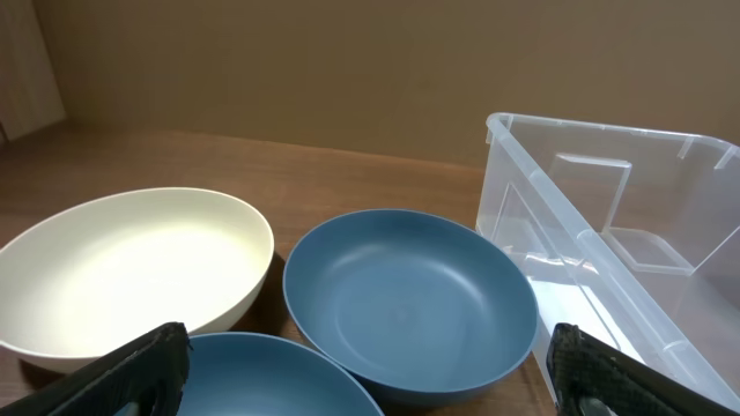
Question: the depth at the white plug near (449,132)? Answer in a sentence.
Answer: I don't see the white plug anywhere in the frame.

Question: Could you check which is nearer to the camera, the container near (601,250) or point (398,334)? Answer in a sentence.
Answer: Between point (398,334) and the container near (601,250), the nearer to the camera turns out to be the container near (601,250).

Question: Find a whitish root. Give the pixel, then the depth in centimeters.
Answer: I can't answer that: there isn't a whitish root in the photo.

